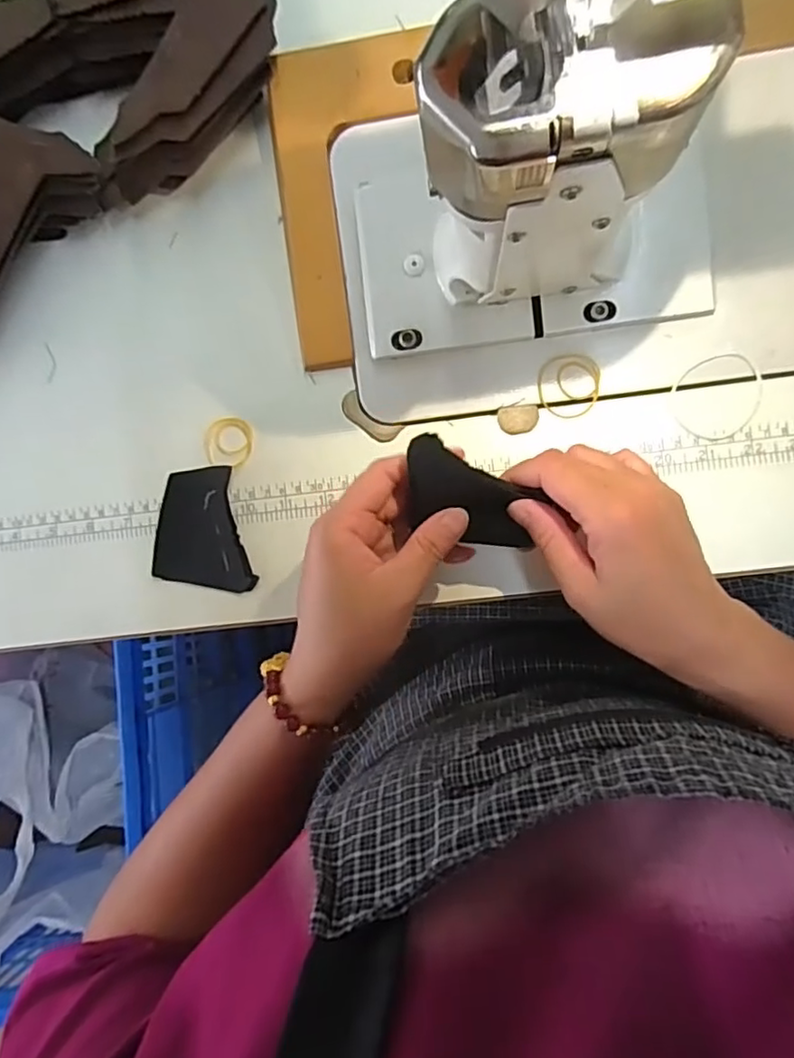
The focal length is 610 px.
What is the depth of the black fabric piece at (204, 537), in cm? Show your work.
Endpoints: (216, 465), (216, 590)
True size ≈ 7.8 cm
Size in the image = 590 - 465 = 125 px
Depth = focal length · true size / size in the image = 610 · 7.8 / 125 = 38.1 cm
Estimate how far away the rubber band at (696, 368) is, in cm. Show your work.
Endpoints: (667, 397), (763, 396)
True size ≈ 5.6 cm
Size in the image = √((763 - 667)² + (397 - 396)²) = 96 px
Depth = focal length · true size / size in the image = 610 · 5.6 / 96 = 35.6 cm
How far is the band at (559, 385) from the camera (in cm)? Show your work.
Endpoints: (568, 354), (568, 420)
True size ≈ 3.9 cm
Size in the image = 420 - 354 = 66 px
Depth = focal length · true size / size in the image = 610 · 3.9 / 66 = 36.0 cm
